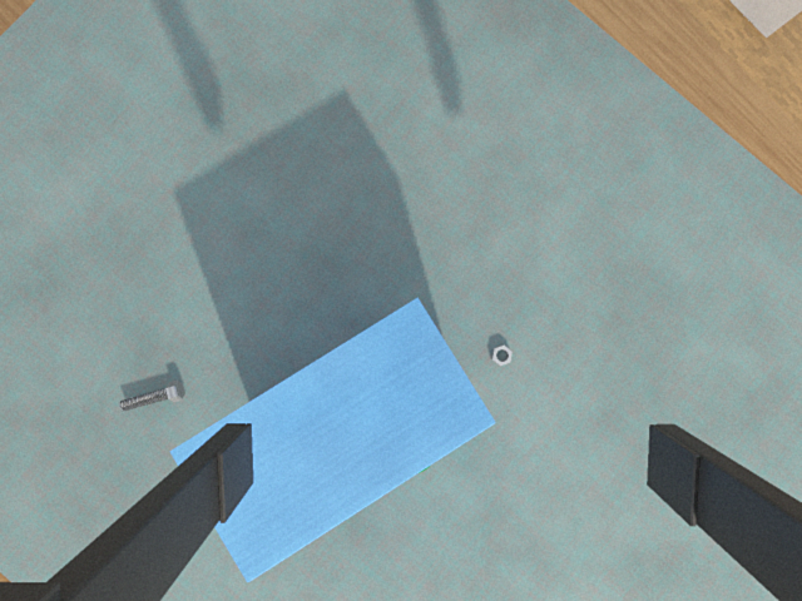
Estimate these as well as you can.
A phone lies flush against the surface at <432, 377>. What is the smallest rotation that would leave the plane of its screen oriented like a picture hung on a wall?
90 degrees
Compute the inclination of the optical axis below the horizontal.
86 degrees
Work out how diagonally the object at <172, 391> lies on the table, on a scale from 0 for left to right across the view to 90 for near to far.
16 degrees
